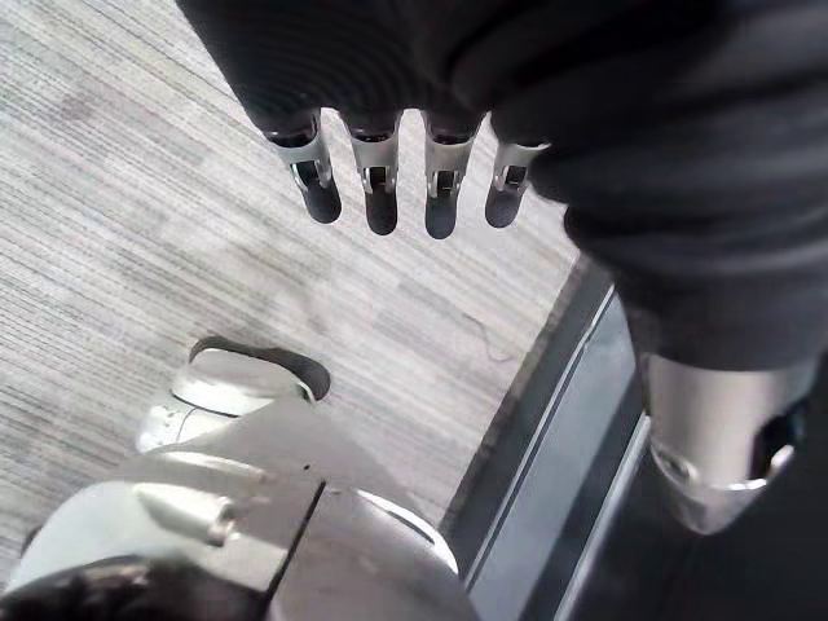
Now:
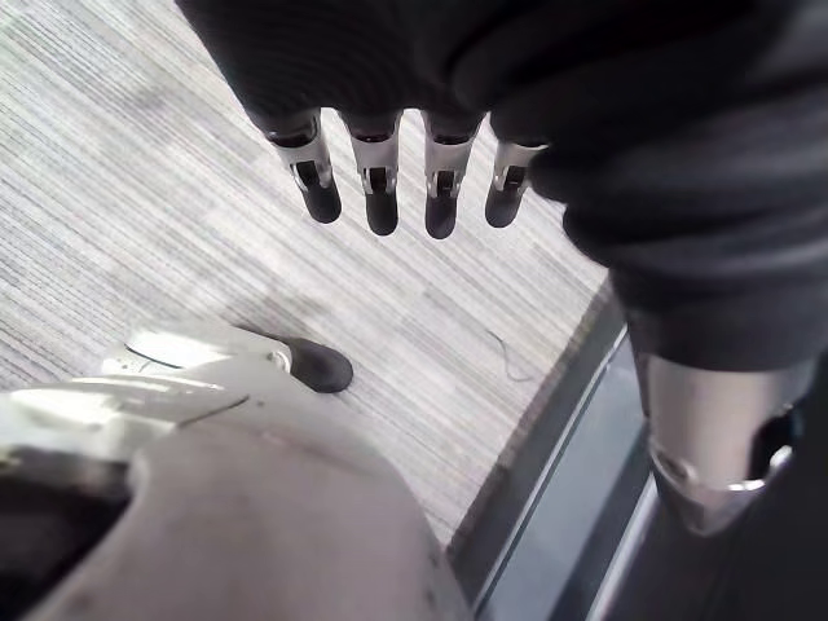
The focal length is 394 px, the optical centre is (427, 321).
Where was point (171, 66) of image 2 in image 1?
[93, 67]
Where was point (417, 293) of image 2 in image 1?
[391, 285]
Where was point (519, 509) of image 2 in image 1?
[507, 484]
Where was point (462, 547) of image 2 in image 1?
[454, 523]
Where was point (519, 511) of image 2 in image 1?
[507, 486]
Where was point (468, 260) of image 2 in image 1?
[444, 247]
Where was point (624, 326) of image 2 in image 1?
[599, 303]
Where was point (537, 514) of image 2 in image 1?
[523, 493]
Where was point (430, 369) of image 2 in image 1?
[411, 361]
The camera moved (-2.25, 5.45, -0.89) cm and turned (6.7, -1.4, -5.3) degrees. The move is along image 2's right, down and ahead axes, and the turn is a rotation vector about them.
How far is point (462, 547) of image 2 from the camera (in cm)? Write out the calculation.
Match in image 1: (454, 523)
Lens distortion: small
With the camera's turn undone = (454, 523) rotated by (-6.7, 1.4, 5.3) degrees = (444, 588)
Shift in y = 588 − 547 = 41 px
Pixels from centre = 588 − 321 = 267 px
Depth = (focal length × move down − pixels from centre × move ahead) / shift = (394 × 5.45 − 267 × (-0.89)) / 41 = (2147.3 − (-237.63)) / 41 = 2384.93 / 41 = 58.2 cm
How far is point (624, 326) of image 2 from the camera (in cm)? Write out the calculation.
Match in image 1: (599, 303)
Lens distortion: small
With the camera's turn undone = (599, 303) rotated by (-6.7, 1.4, 5.3) degrees = (610, 366)
Shift in y = 366 − 326 = 40 px
Pixels from centre = 366 − 321 = 45 px
Depth = (focal length × move down − pixels from centre × move ahead) / shift = (394 × 5.45 − 45 × (-0.89)) / 40 = (2147.3 − (-40.05)) / 40 = 2187.35 / 40 = 54.7 cm
